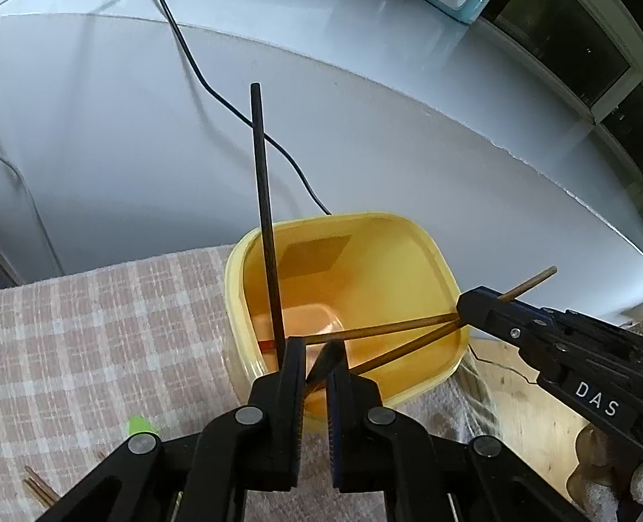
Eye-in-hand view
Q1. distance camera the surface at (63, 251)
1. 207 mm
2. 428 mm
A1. 2

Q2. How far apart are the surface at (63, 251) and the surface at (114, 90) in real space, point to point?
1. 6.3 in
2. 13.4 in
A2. 2

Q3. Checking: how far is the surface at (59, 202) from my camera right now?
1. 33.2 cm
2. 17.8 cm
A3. 1

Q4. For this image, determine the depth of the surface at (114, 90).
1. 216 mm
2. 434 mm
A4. 1

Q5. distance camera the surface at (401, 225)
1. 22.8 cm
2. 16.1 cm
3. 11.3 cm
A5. 1

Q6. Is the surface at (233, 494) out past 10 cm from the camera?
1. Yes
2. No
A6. 2

